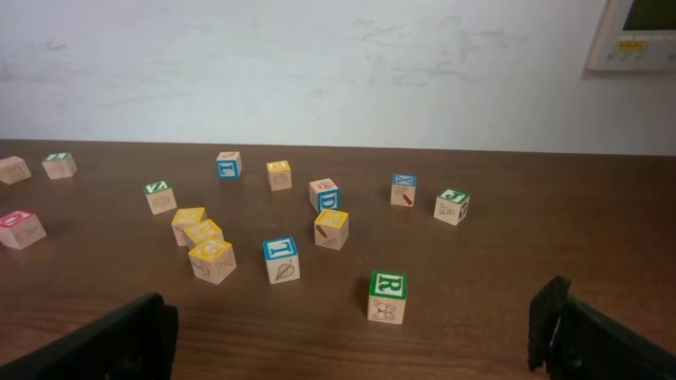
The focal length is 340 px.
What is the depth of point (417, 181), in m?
0.510
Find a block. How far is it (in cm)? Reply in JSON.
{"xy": [388, 290], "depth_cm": 28.4}
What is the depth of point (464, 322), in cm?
29.3
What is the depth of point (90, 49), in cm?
57.9
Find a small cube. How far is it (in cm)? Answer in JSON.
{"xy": [451, 206], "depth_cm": 40.7}
